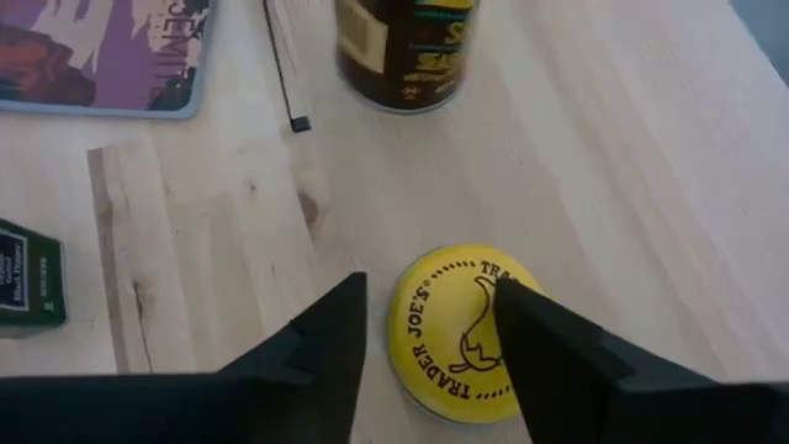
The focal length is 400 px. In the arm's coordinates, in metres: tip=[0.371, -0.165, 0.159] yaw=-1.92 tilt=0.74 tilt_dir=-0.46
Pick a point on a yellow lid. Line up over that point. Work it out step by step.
Yellow lid: at (459, 343)
Spot straight below the gripper: (430, 298)
Offset right in the image ≈ 0.008 m
Offset up in the image ≈ -0.013 m
Image right, in the arm's axes = (cos(yaw), sin(yaw)) = (cos(-1.92), sin(-1.92)) = (-0.342, -0.940)
Image up, in the arm's axes = (-sin(yaw), cos(yaw)) = (0.940, -0.342)
Move = offset right · image right + offset up · image up = 0.008 · (-0.342, -0.940) + (-0.013) · (0.940, -0.342) = (-0.015, -0.003) m
Goal = tip + move = (0.371, -0.165) + (-0.015, -0.003) = (0.356, -0.168) m
Length of the move = √((-0.015)² + (-0.003)²) = 0.015 m
Already lined up (within 0.02 m)? 0.015 < 0.02, so yes
